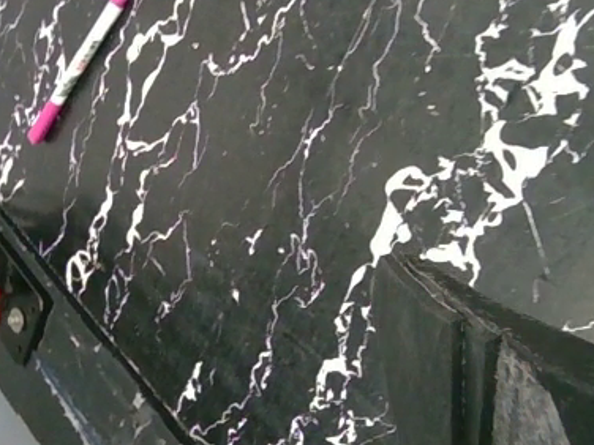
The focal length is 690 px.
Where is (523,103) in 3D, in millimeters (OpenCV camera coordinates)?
(93, -50, 295)

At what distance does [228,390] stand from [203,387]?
0.80 inches

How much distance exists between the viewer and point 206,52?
0.402 m

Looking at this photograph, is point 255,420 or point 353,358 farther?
point 255,420

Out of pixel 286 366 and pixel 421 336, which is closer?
pixel 421 336

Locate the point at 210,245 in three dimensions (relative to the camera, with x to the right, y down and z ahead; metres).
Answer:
(-0.052, 0.013, 0.406)

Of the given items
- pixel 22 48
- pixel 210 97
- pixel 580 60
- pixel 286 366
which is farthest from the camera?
pixel 22 48

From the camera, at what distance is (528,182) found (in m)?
0.295

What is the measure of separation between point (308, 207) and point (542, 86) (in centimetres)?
12.8

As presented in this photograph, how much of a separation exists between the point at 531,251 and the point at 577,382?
226mm

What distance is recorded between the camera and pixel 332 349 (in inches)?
14.08

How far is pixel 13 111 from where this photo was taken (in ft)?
1.765

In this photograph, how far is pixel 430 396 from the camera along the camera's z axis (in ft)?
0.393

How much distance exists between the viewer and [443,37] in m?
0.314

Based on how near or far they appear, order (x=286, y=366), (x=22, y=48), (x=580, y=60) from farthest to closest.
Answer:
1. (x=22, y=48)
2. (x=286, y=366)
3. (x=580, y=60)

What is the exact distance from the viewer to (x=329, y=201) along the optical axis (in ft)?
1.163

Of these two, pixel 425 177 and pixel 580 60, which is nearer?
pixel 580 60

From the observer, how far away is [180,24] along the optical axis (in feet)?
1.362

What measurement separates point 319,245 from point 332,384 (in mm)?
71

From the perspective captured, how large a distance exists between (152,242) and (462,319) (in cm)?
35.2

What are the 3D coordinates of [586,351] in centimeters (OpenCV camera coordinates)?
(3.7, 1.7, 9.5)

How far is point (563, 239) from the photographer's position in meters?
0.289

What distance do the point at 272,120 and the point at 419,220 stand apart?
0.331 ft
